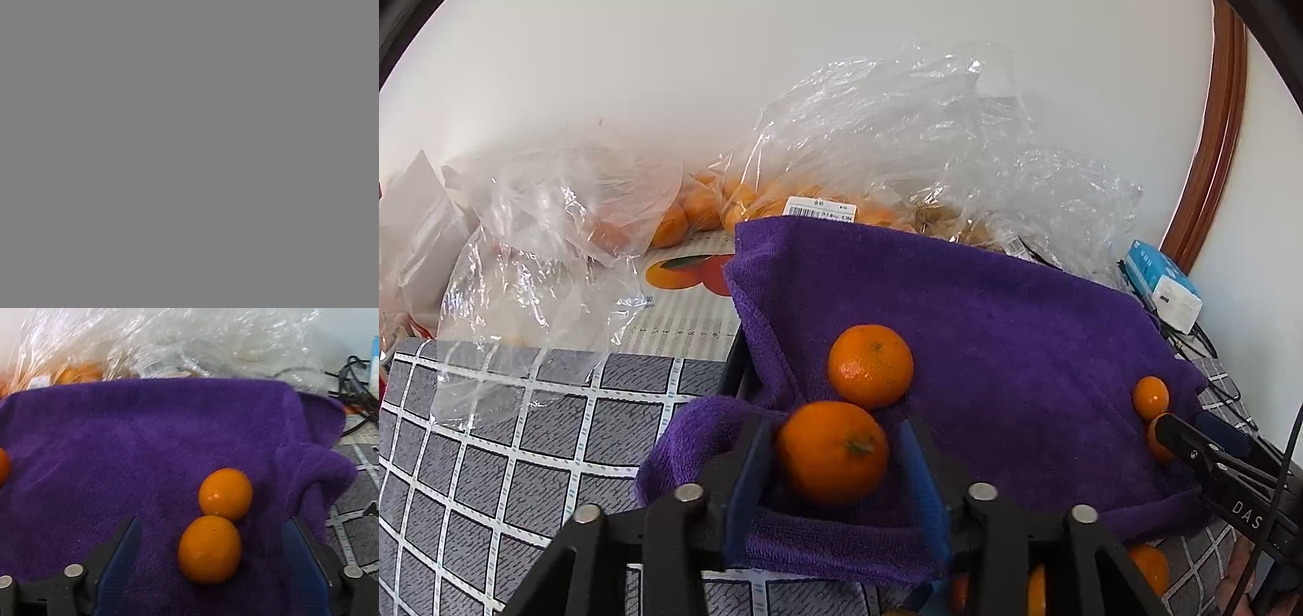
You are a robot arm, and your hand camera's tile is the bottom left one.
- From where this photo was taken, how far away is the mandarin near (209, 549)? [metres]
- 0.115 metres
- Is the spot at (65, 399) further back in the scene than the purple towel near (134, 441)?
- yes
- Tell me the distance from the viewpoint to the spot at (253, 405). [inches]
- 8.3 inches
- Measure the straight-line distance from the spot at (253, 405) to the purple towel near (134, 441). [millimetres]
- 107 millimetres
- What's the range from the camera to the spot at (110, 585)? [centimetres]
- 7.5 centimetres
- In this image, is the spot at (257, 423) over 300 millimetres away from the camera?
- no
